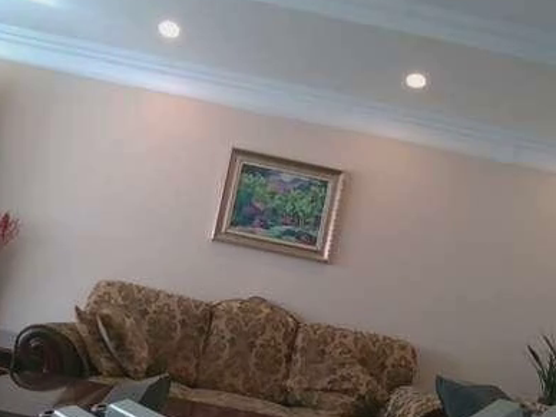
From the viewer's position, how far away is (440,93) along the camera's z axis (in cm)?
369.3

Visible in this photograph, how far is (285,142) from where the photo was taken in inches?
154.16

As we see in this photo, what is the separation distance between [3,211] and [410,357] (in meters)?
2.79

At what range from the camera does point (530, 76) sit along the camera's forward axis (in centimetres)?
326.7

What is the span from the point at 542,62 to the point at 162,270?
2.56 meters

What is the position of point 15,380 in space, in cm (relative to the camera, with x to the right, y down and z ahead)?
(-95.2, 62.3, 197.4)

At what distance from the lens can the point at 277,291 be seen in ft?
12.14

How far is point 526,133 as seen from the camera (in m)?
3.98

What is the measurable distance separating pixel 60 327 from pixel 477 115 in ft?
9.64

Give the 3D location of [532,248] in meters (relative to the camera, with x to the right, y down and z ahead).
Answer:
(1.756, 0.280, 3.857)

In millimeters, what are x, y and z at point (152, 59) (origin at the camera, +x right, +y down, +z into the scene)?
(-855, -1009, 3925)

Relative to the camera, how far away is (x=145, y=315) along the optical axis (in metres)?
3.31

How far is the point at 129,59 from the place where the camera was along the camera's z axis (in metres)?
3.94

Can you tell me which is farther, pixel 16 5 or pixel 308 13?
pixel 16 5

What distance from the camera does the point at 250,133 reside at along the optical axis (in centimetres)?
391.3

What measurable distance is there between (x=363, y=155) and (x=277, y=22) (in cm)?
113.3

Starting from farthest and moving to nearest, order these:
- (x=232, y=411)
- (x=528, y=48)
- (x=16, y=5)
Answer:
(x=16, y=5) → (x=528, y=48) → (x=232, y=411)

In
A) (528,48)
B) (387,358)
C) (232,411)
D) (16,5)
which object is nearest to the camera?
(232,411)

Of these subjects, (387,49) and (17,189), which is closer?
(387,49)

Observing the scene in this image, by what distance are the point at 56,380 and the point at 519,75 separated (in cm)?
289.6

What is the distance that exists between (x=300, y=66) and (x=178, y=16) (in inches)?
32.16

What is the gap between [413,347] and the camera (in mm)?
3418

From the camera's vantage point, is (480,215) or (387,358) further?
(480,215)
